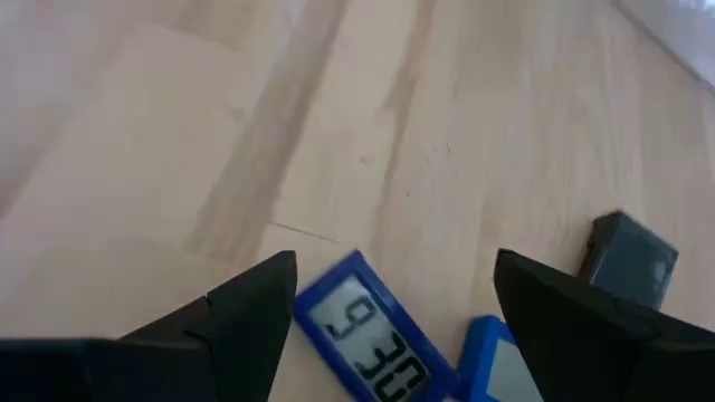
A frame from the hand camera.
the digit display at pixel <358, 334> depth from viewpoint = 13.7 centimetres.
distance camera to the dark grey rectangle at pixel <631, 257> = 15.9 centimetres.
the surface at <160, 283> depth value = 13.5 centimetres.
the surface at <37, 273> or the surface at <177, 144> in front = The surface at <37, 273>.
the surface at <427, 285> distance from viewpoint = 15.4 centimetres.
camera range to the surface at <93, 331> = 12.6 centimetres.
